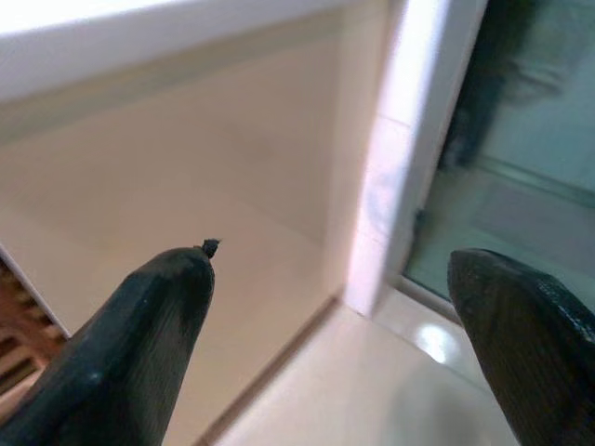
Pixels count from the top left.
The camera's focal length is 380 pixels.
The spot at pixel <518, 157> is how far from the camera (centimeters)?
83.4 cm
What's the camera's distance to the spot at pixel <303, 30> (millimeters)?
399 mm
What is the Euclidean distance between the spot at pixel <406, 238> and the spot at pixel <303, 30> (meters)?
0.613 m
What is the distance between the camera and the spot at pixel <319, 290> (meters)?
0.852 m
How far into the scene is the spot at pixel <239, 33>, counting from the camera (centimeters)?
33.0 cm
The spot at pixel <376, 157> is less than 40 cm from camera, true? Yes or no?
no
